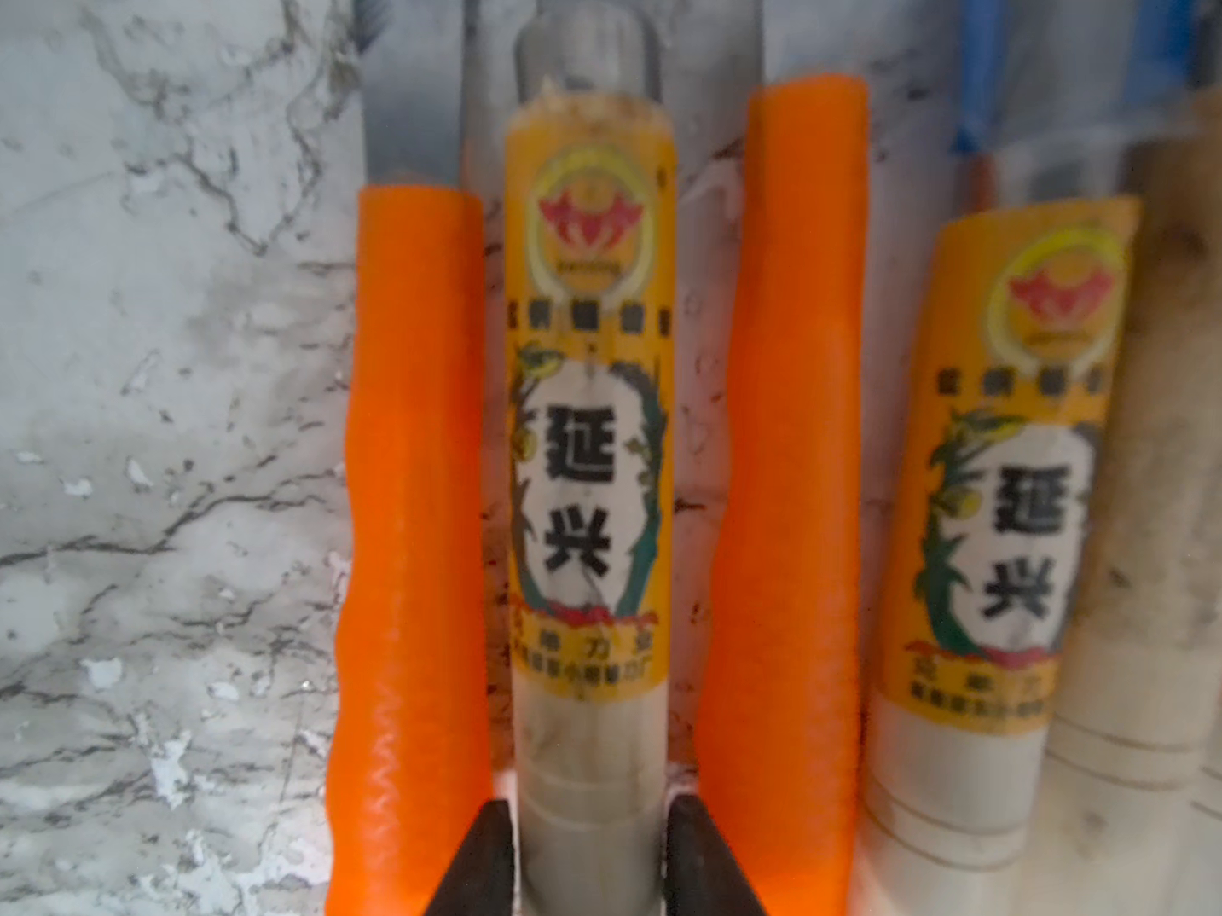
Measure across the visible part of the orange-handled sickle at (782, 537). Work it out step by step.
Real size ≈ 1.9 cm
Edges: (719, 536), (857, 540)
Size in pixels = sqrt((857 - 719)^2 + (540 - 536)^2) = 138 px
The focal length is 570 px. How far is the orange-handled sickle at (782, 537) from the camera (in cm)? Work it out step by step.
Distance = focal length * real size / size in pixels = 570 * 1.9 / 138 = 7.8 cm
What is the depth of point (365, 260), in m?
0.073
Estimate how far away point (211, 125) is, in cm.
7.7
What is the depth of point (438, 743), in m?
0.082
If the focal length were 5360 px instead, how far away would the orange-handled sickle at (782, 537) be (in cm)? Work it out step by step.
Distance = focal length * real size / size in pixels = 5360 * 1.9 / 138 = 73.8 cm
